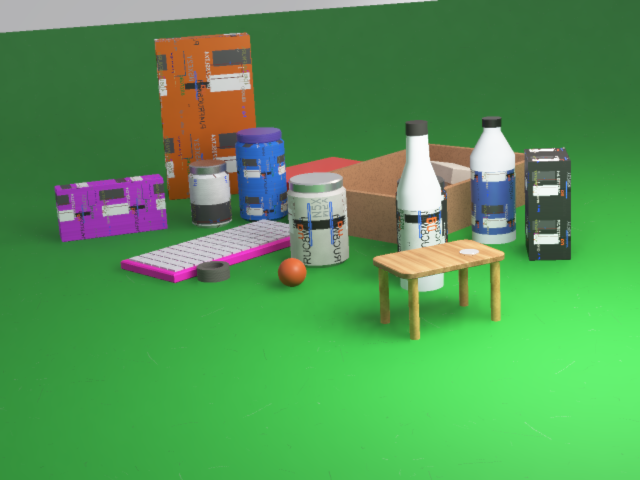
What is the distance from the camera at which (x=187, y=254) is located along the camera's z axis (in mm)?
1882

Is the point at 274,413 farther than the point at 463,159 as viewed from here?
No

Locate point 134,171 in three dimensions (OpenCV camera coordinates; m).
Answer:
(-0.394, -0.145, 2.608)

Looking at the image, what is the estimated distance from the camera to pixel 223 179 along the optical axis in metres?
2.08

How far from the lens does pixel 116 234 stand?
2088 millimetres

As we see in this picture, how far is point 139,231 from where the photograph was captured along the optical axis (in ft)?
6.89

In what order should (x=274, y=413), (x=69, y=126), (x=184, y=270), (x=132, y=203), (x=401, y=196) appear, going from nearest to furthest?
(x=274, y=413) → (x=401, y=196) → (x=184, y=270) → (x=132, y=203) → (x=69, y=126)

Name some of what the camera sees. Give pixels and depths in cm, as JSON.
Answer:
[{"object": "jar", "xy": [210, 193], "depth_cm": 207.8}]

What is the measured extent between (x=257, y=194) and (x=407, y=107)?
1204mm

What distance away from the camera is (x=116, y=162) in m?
2.72

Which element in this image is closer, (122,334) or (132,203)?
(122,334)

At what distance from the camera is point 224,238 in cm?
196.6

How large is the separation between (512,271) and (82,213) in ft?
2.44

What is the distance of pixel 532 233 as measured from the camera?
5.889 feet

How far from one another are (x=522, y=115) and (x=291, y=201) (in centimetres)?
132.9

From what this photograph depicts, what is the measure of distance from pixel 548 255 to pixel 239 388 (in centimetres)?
61.2

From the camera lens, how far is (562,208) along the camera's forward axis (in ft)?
5.84

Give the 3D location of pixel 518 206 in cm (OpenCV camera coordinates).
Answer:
(34.3, -5.8, 212.4)
